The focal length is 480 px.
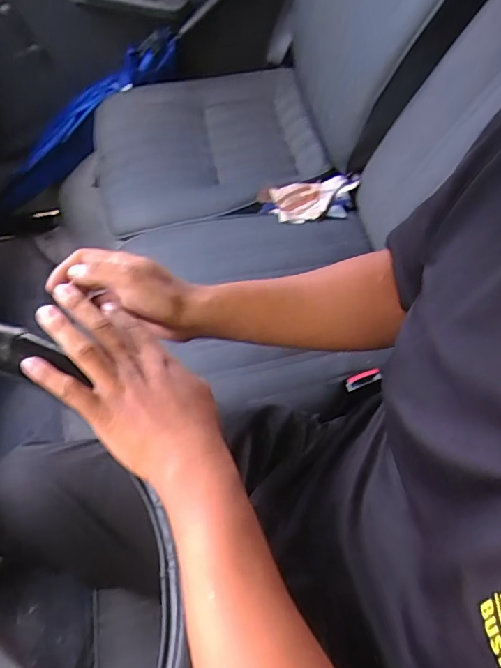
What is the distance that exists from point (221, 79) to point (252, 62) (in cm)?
12.5

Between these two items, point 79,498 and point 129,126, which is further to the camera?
point 129,126

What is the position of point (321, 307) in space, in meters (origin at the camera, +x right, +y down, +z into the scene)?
(0.070, -0.027, 0.478)

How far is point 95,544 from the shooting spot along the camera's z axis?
50.1 cm

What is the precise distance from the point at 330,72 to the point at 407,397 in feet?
2.520

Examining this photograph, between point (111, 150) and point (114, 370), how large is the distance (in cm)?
75.6

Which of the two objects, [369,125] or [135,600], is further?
[369,125]

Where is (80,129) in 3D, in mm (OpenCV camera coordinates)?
(-385, -464, 1096)

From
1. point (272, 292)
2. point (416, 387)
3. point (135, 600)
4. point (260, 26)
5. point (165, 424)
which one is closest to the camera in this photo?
point (416, 387)

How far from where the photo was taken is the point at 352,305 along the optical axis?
1.575 feet

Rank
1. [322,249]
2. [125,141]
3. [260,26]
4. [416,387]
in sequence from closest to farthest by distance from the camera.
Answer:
[416,387]
[322,249]
[125,141]
[260,26]

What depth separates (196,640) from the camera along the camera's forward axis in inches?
10.78

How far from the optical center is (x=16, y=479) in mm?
486

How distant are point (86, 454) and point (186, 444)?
215 millimetres

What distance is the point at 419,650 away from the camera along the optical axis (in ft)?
0.931

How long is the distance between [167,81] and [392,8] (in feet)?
1.776

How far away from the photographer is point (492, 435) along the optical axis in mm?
250

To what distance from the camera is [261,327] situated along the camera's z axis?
473 mm

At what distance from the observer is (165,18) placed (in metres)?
1.044

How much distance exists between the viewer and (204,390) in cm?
38.9

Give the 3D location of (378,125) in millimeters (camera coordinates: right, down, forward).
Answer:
(215, -349, 811)

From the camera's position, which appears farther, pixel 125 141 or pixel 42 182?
pixel 42 182

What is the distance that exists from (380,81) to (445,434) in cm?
63.5
